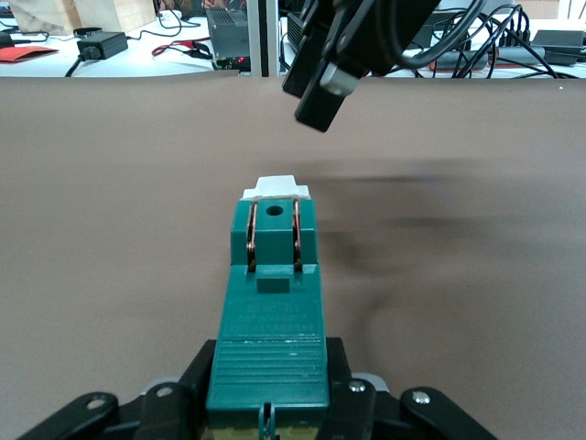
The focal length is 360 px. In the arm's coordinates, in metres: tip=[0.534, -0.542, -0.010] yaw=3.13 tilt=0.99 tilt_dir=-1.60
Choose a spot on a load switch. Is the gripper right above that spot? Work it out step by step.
Load switch: at (272, 302)
Going straight down, the gripper lands at: (273, 358)
Error right in the image: about 0.000 m
Error up in the image: about 0.006 m
Image right, in the arm's axes = (cos(yaw), sin(yaw)) = (cos(3.13), sin(3.13)) = (-1.000, 0.012)
Image up, in the arm's axes = (-sin(yaw), cos(yaw)) = (-0.012, -1.000)
Move = error right * image right + error up * image up = 0.000 * (-1.000, 0.012) + 0.006 * (-0.012, -1.000) = (0.000, -0.006) m
Target = tip + move = (0.534, -0.542) + (0.000, -0.006) = (0.534, -0.548) m
Distance to move = sqrt(0.000^2 + (-0.006)^2) = 0.006 m
Lined up (within 0.02 m)? 0.006 < 0.02, so yes
